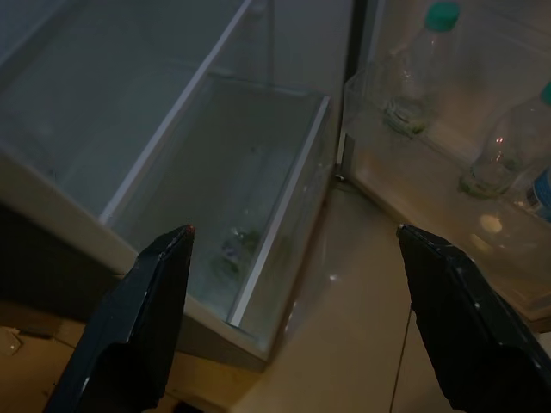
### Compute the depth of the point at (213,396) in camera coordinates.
I'd estimate 743 millimeters.

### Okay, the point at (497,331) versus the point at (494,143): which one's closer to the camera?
The point at (497,331), I think.

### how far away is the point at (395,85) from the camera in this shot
It's about 474 millimeters away.

